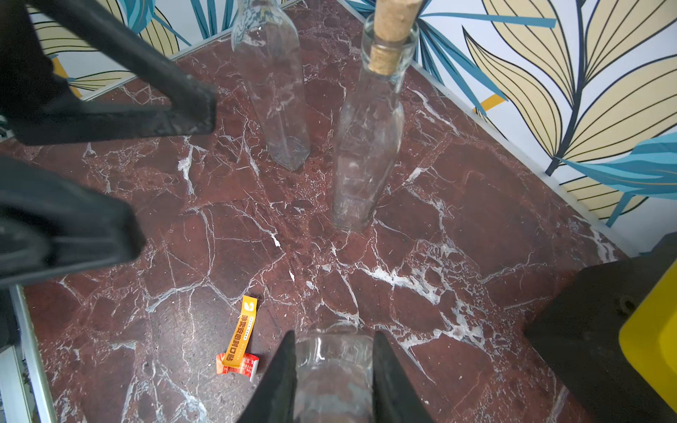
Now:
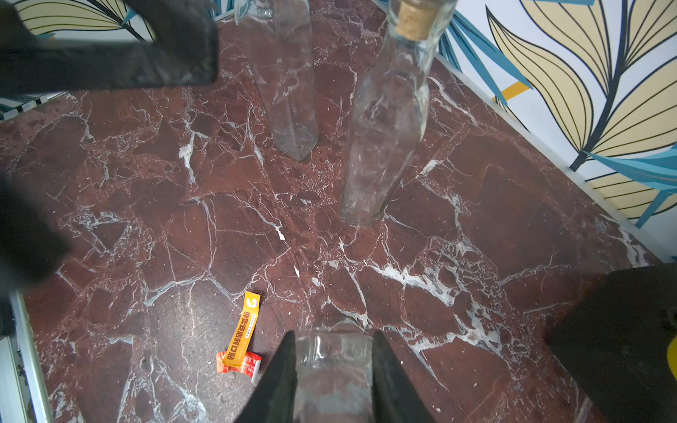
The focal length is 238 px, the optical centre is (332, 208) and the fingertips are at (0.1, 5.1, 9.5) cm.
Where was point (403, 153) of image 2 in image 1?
[383, 164]
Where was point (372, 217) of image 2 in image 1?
[362, 222]
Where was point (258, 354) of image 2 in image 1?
[256, 355]
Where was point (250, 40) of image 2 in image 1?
[244, 63]
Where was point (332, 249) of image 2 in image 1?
[325, 254]
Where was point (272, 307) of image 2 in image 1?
[268, 310]
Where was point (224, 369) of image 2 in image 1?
[224, 370]
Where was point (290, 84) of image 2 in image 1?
[282, 100]
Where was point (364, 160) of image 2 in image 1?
[350, 171]
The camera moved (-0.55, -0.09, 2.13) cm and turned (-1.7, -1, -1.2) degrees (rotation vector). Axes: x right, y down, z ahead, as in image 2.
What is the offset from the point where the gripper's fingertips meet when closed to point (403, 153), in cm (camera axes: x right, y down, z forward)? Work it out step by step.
Match in image 1: (383, 164)
Lens distortion: small
Without the rotation = (383, 164) rotated by (1.7, 1, 1.2) degrees = (389, 158)
Shift in x = 389 - 403 = -14 px
Pixels from centre = 389 - 332 = 57 px
Depth = (focal length * move right - pixels from centre * move ahead) / shift = (238 * (-0.55) - 57 * 2.13) / (-14) = (-130.9 - 121.41) / (-14) = -252.31 / (-14) = 18.0 cm
Right of the camera: about 5.3 cm
Down from the camera: about -3.9 cm
From the fingertips = (right, down, depth) - fingertips = (5.3, -3.9, 18.0) - (0.1, 5.1, 9.5) = (5.2, -9.0, 8.5) cm
Between the fingers? no
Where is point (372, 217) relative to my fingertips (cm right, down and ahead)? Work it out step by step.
Match in image 1: (362, 222)
Lens distortion: small
Without the rotation = (362, 222) rotated by (1.7, 1, 1.2) degrees = (366, 216)
Shift in x = 366 - 372 = -6 px, too small to triangulate
Estimated depth: about 31.2 cm
Right of the camera = (x - centre x) * depth / focal length = (372 - 332) * 31.2 / 238 = 5.2 cm
Down from the camera = (y - centre y) * depth / focal length = (217 - 208) * 31.2 / 238 = 1.2 cm
From the fingertips = (right, down, depth) - fingertips = (5.2, 1.2, 31.2) - (0.1, 5.1, 9.5) = (5.1, -3.9, 21.7) cm
Between the fingers? no
